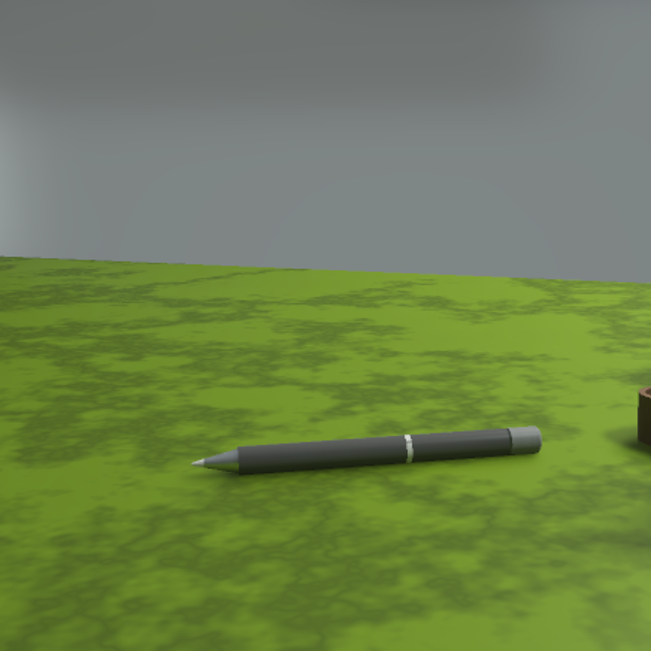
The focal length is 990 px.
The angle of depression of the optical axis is 10°.
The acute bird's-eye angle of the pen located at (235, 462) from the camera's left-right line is 7°.
